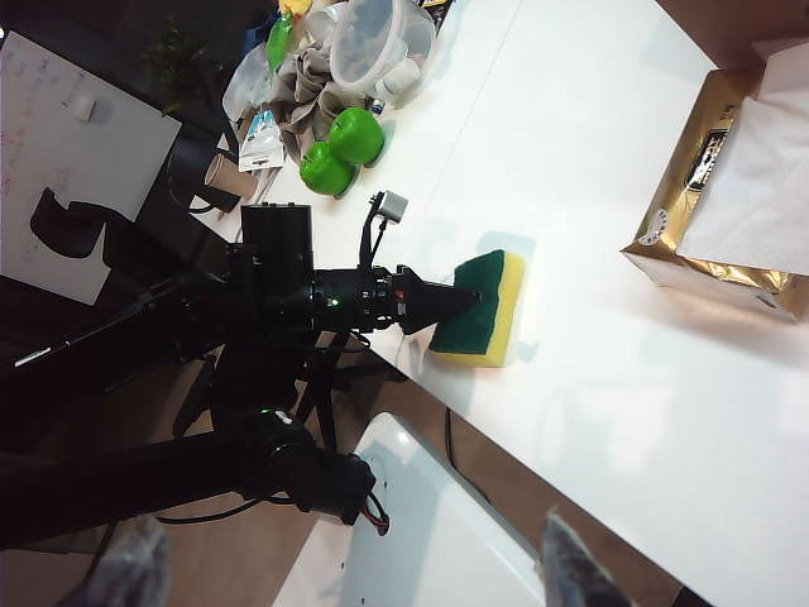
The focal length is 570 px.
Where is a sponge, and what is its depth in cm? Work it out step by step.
Position in the image: (480, 307)
Endpoints: (463, 363), (498, 249)
Apparent size = √((498 − 463)² + (363 − 249)²) = 119 px
Actual size ≈ 11.0 cm
Depth = focal length × actual size / apparent size = 570 × 11.0 / 119 = 52.7 cm
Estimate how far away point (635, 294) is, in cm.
43.1
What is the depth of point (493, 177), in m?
0.625
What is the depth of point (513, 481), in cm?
147.4
